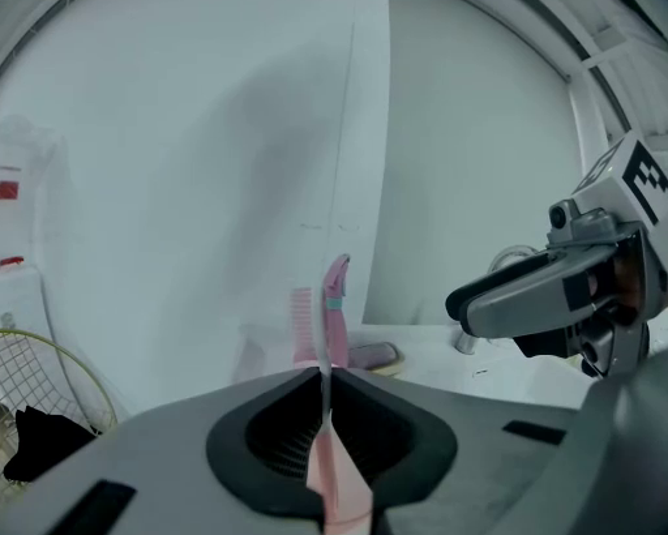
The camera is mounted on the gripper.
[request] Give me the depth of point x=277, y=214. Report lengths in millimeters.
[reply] 359 mm.
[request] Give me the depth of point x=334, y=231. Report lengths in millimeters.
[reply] 376 mm.
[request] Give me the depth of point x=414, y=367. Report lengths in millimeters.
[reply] 345 mm.
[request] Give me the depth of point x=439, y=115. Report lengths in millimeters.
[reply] 523 mm.
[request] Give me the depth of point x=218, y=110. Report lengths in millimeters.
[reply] 312 mm.
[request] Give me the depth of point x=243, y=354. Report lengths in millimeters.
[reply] 286 mm.
